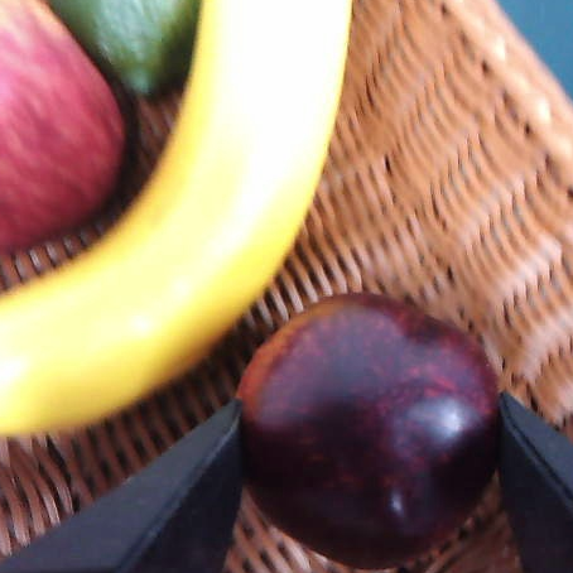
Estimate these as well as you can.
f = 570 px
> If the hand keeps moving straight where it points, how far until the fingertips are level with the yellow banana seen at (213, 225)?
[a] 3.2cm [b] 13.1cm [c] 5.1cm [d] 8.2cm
[a] 3.2cm
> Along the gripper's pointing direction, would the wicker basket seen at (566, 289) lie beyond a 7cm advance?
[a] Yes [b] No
[b] No
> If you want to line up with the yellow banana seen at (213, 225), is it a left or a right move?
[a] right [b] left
[b] left
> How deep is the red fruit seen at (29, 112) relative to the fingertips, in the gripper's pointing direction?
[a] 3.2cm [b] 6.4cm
[a] 3.2cm
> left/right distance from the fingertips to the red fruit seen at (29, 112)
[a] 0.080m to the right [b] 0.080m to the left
[b] 0.080m to the left
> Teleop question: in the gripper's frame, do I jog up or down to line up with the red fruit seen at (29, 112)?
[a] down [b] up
[b] up
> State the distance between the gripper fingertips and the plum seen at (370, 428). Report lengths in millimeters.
23mm
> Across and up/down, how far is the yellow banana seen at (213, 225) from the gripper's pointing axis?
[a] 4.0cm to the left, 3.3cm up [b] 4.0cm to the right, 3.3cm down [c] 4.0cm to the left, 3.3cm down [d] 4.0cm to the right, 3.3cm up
[a] 4.0cm to the left, 3.3cm up
